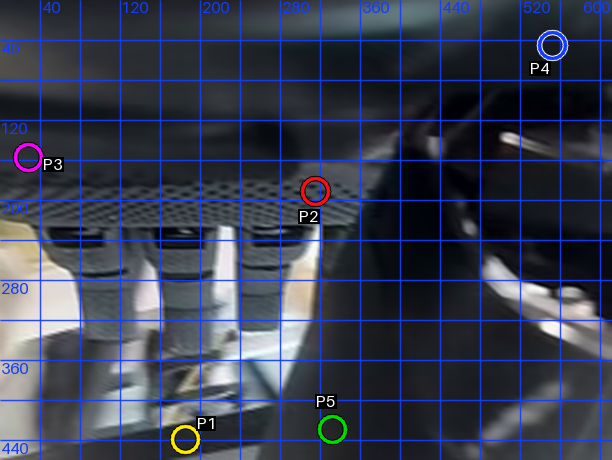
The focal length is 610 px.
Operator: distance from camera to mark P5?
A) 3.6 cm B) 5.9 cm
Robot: B
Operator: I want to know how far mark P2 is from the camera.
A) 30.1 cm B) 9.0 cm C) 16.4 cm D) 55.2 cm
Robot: B
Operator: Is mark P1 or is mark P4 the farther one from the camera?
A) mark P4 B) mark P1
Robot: B
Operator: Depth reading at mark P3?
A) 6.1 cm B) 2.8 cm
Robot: A
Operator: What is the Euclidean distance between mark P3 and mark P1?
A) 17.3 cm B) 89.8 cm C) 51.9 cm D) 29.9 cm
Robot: D
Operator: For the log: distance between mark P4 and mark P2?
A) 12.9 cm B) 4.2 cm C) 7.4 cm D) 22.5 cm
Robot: B
